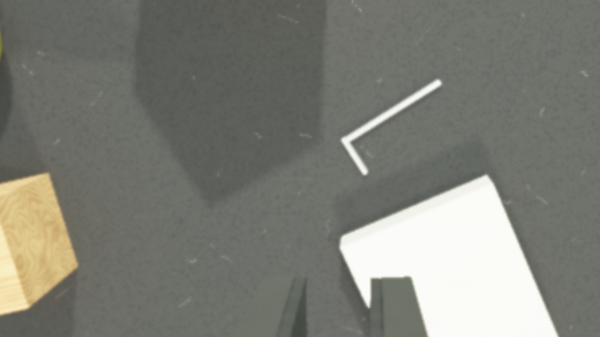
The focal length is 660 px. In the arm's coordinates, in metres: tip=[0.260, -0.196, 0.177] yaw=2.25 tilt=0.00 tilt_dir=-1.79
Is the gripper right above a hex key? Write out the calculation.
Hex key: pixel (379, 119)
Where the gripper would land: (363, 112)
Error right in the picture ≈ 0.010 m
Error up in the picture ≈ -0.005 m
Picture right, in the arm's axes = (cos(yaw), sin(yaw)) = (cos(2.25), sin(2.25)) = (-0.628, 0.778)
Picture up, in the arm's axes = (-sin(yaw), cos(yaw)) = (-0.778, -0.628)
Move = error right × picture right + error up × picture up = 0.010 × (-0.628, 0.778) + (-0.005) × (-0.778, -0.628) = (-0.002, 0.011) m
Target = tip + move = (0.260, -0.196) + (-0.002, 0.011) = (0.258, -0.185) m
Length of the move = √((-0.002)² + 0.011²) = 0.011 m
Lined up (within 0.02 m)? 0.011 < 0.02, so yes
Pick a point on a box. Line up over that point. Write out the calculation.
Box: pixel (458, 277)
Where the gripper would land: (363, 112)
Error right in the picture ≈ 0.054 m
Error up in the picture ≈ -0.094 m
Picture right, in the arm's axes = (cos(yaw), sin(yaw)) = (cos(2.25), sin(2.25)) = (-0.628, 0.778)
Picture up, in the arm's axes = (-sin(yaw), cos(yaw)) = (-0.778, -0.628)
Move = error right × picture right + error up × picture up = 0.054 × (-0.628, 0.778) + (-0.094) × (-0.778, -0.628) = (0.039, 0.101) m
Target = tip + move = (0.260, -0.196) + (0.039, 0.101) = (0.299, -0.095) m
Length of the move = √(0.039² + 0.101²) = 0.108 m
Lined up already (within 0.02 m)? 0.108 ≥ 0.02, so no
